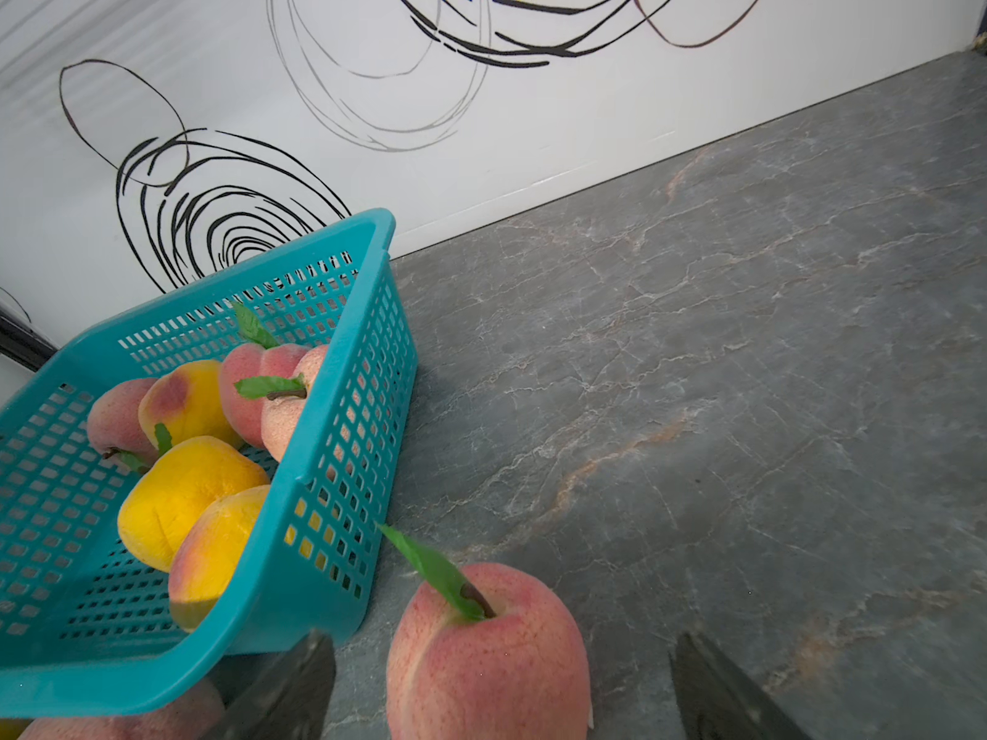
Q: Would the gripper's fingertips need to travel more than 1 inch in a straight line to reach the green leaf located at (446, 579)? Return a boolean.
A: true
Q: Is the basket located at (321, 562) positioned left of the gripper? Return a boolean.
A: true
